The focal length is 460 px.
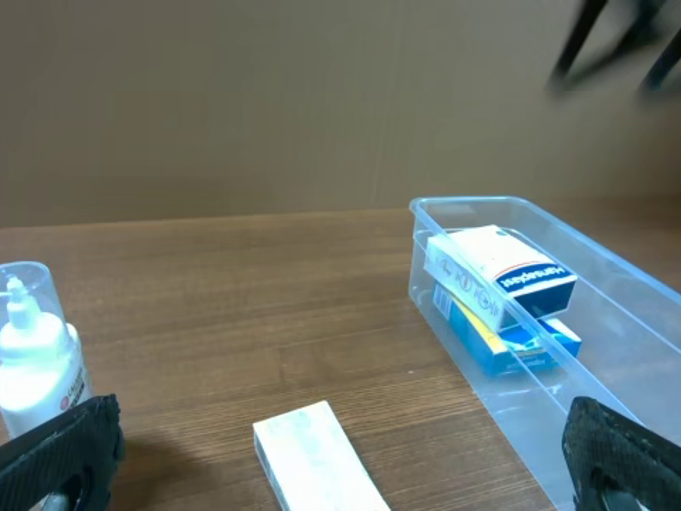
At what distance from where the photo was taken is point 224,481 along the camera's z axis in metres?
0.28

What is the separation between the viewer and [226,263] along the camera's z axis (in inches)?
19.81

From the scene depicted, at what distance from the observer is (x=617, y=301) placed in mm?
361

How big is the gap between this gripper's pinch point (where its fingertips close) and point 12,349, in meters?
0.18

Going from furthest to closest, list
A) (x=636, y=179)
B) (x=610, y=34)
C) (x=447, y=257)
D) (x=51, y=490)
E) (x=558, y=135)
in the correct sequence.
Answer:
(x=636, y=179) → (x=558, y=135) → (x=610, y=34) → (x=447, y=257) → (x=51, y=490)

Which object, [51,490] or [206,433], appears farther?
[206,433]

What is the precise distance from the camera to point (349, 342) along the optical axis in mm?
401

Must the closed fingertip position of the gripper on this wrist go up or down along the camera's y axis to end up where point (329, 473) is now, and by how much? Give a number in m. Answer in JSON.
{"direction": "down", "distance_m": 0.089}

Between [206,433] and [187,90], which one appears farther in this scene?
[187,90]

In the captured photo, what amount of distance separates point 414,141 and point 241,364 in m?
0.40

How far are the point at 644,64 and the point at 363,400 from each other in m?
0.67

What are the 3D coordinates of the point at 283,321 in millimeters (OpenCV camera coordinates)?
(-52, 60, 418)

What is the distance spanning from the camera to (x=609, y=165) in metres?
0.75

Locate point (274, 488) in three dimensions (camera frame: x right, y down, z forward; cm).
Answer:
(-3.8, 13.5, 26.5)

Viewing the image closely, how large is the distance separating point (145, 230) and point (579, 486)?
1.806ft

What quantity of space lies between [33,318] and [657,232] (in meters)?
0.77

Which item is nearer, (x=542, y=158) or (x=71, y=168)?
(x=71, y=168)

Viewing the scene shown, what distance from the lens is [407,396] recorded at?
0.35 meters

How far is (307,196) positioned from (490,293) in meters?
0.36

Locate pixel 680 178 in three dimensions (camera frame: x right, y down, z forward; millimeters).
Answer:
(615, -140, 818)

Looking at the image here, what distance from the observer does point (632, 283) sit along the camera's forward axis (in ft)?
1.14

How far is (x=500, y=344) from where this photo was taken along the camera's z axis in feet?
1.04

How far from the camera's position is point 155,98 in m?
0.51

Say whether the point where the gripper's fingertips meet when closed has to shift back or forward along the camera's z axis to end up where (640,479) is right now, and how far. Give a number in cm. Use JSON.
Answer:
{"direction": "back", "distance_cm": 2.4}

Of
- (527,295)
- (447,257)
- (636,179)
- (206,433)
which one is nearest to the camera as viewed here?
(206,433)

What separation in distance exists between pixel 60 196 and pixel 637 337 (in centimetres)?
59.4

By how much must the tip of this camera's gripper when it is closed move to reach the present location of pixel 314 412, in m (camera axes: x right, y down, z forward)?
(-0.017, 0.067, 0.201)
